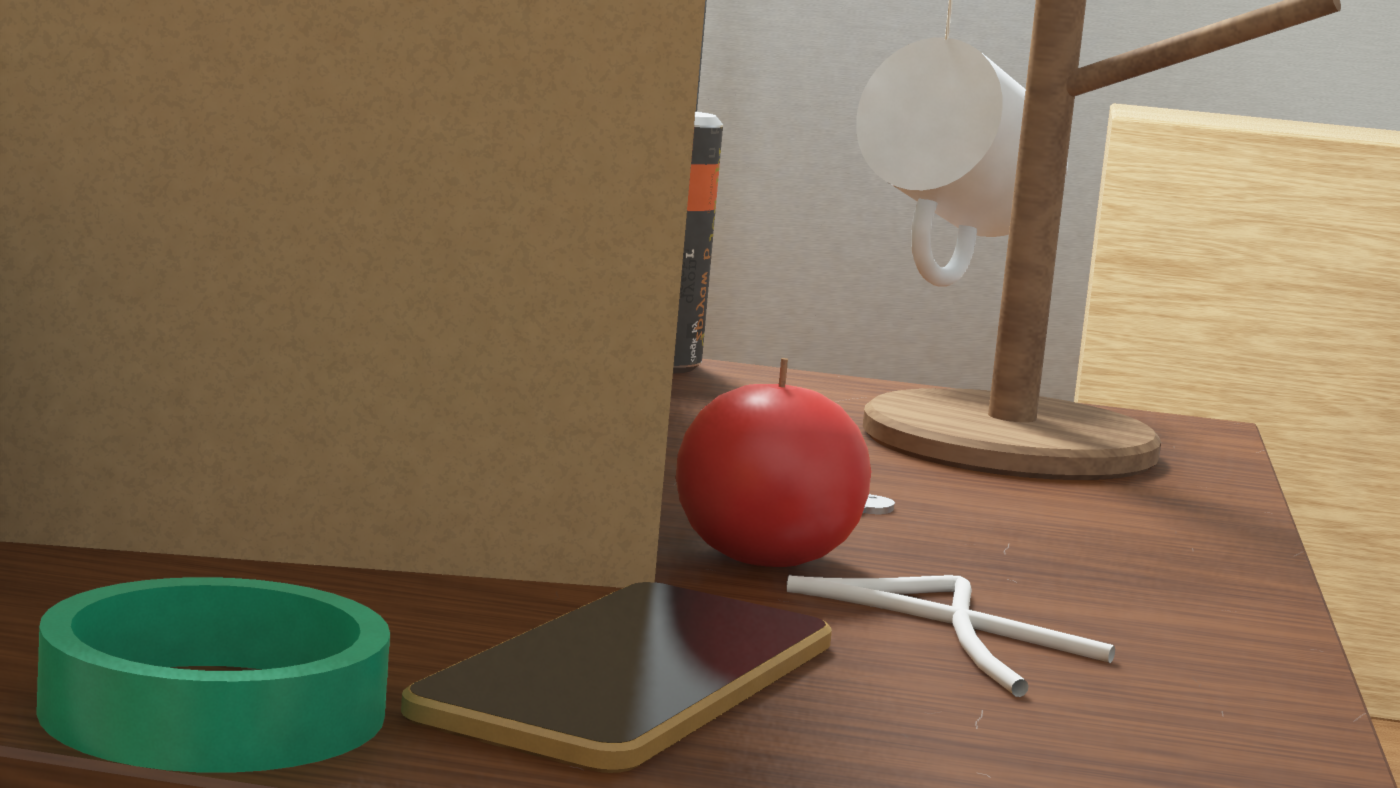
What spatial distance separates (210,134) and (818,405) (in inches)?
8.96

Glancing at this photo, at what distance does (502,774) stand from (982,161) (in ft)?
1.930

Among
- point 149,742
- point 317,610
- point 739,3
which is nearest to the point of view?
point 149,742

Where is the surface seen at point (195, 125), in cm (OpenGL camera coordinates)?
(-16.3, 8.7, -71.7)

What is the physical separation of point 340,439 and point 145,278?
82 millimetres

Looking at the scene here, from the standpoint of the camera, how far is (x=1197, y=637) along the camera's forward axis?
29.69 inches

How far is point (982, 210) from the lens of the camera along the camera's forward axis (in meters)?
1.133

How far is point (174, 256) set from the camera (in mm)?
725

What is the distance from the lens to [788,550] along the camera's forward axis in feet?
2.537

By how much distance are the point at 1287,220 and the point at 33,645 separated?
2178mm

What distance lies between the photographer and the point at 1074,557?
848 mm

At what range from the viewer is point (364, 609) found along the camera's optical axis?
2.035 feet

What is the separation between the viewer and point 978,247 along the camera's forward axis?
4506mm

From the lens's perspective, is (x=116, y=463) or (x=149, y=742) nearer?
(x=149, y=742)

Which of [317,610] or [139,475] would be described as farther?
[139,475]

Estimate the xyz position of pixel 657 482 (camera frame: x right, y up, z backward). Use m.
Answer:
(-0.014, -0.030, -0.745)

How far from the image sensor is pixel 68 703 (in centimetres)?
56.2
